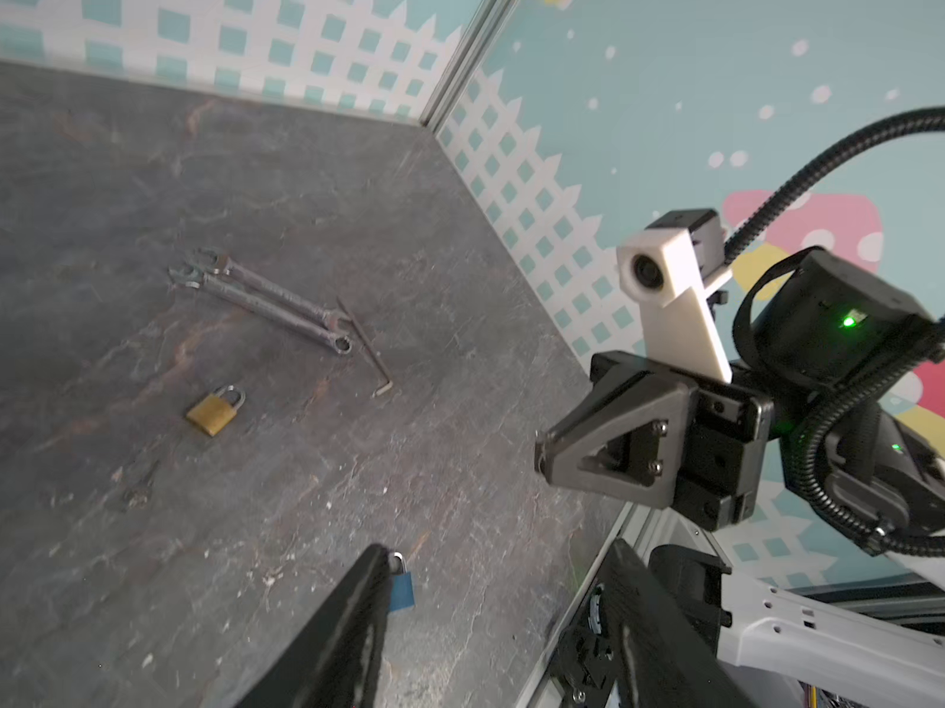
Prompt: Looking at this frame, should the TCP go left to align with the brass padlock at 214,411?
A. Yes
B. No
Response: A

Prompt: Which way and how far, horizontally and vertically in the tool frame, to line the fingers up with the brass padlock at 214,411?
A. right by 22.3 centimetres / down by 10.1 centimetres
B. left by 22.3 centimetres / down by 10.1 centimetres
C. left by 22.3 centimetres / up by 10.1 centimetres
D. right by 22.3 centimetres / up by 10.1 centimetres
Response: B

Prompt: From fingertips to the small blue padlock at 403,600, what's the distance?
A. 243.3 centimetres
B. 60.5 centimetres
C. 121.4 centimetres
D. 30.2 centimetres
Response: D

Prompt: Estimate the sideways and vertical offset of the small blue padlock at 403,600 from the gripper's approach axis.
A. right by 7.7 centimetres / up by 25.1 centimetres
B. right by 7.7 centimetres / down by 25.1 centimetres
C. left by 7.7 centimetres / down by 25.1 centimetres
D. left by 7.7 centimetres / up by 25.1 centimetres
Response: C

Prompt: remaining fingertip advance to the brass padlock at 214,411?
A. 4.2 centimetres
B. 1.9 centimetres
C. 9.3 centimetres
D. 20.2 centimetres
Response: D

